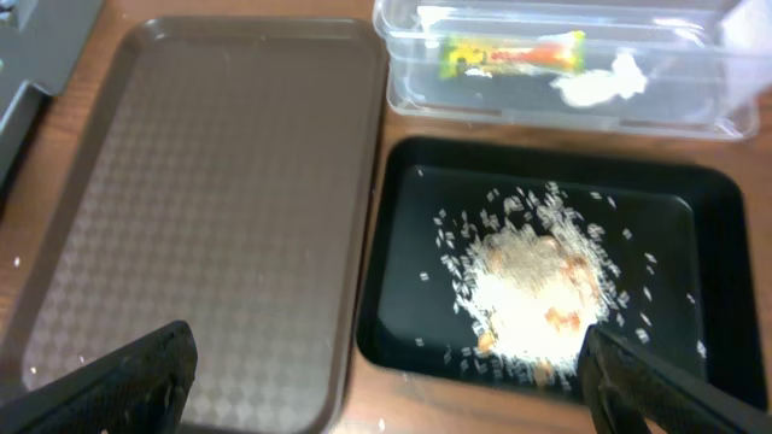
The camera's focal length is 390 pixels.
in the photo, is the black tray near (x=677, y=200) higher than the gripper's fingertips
Yes.
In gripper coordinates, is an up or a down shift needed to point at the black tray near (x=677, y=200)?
Down.
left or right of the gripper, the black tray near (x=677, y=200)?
Right.
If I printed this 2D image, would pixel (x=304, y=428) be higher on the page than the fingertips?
No.
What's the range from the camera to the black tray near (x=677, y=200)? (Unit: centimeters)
Around 32.8 centimeters.
